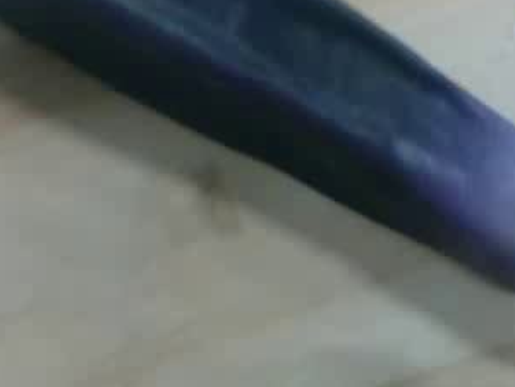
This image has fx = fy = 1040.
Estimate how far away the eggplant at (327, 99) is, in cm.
24.2
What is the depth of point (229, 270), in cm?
25.3
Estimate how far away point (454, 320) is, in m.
0.247
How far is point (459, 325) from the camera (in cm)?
24.7
